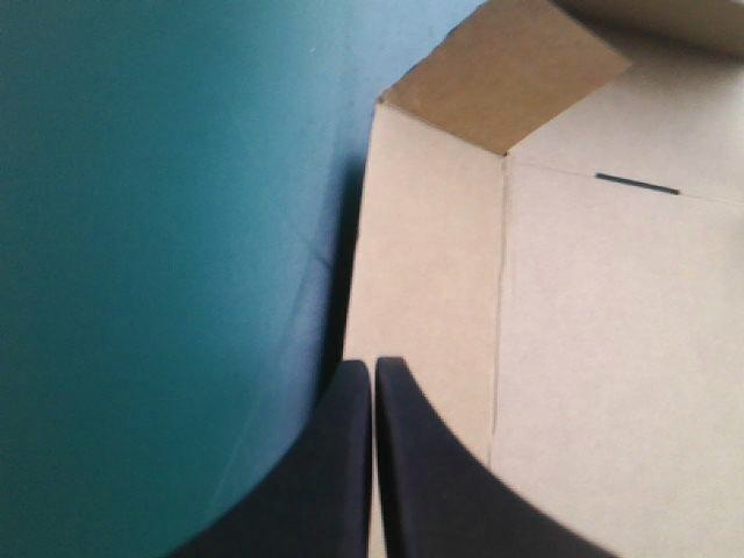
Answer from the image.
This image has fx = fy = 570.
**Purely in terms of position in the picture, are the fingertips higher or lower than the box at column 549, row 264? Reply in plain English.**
In the picture, the fingertips appear lower than the box at column 549, row 264.

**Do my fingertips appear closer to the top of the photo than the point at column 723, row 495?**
Yes.

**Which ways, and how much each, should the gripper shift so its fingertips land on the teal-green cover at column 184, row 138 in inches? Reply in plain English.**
Relative to the jaws and in their own frame, the teal-green cover is 3.7 inches left, 0.8 inches up and 7.7 inches forward.

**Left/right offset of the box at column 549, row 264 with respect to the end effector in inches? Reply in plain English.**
To line the gripper up with the box, it needs to move 4.1 inches right.

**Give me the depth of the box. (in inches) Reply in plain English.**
From the look of it, the box is 13.0 inches from the camera.

